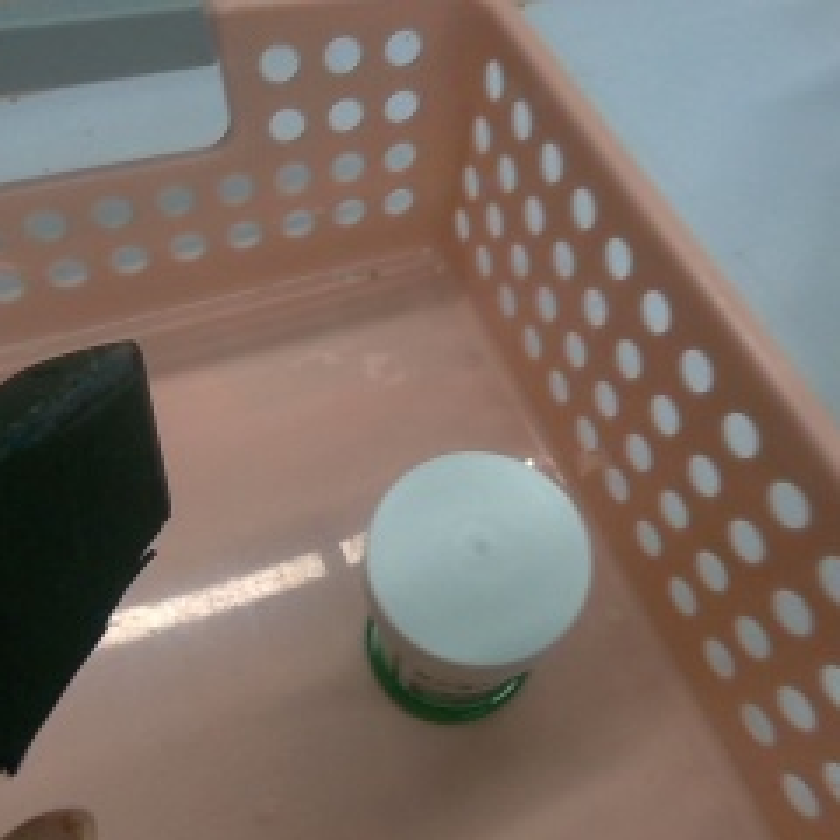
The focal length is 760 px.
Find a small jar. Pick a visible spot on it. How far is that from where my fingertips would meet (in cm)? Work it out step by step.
Where the fingertips would meet: at (517, 387), depth ≈ 10.8 cm
Small jar: at (477, 568), depth ≈ 13.2 cm
Ahead = object depth − fingertip depth = 13.2 − 10.8 = 2.4 cm
Right of the fingertips ≈ -0.6 cm
Down from the fingertips ≈ 3.0 cm
Straight-line distance = √(ahead² + right² + down²) = √(2.4² + (-0.6)² + 3.0²) = 3.9 cm
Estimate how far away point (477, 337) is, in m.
0.225
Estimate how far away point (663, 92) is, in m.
0.303
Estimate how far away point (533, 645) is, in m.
0.127
